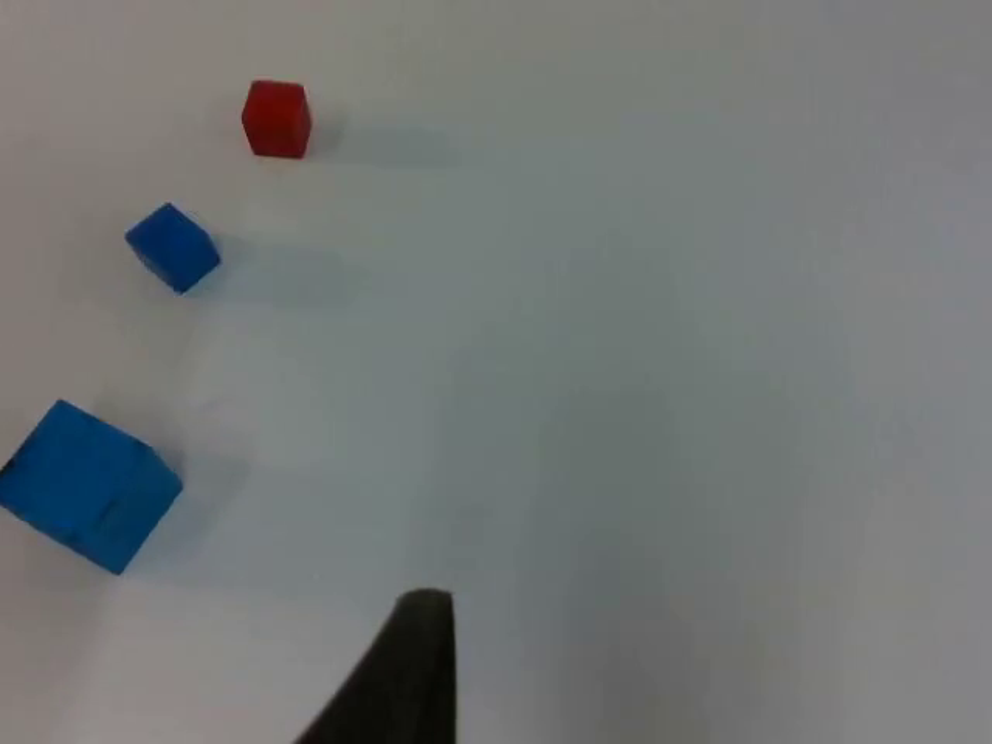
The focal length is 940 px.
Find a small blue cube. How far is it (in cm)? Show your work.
Location: (172, 247)
Endpoints: (147, 269), (199, 226)
Apparent size = sqrt((199 - 147)**2 + (269 - 226)**2) = 67 px
Real size ~ 3.4 cm
Depth = focal length * real size / apparent size = 940 * 3.4 / 67 = 47.7 cm
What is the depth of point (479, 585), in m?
0.428
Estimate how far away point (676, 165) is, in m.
0.536
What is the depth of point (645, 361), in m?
0.480
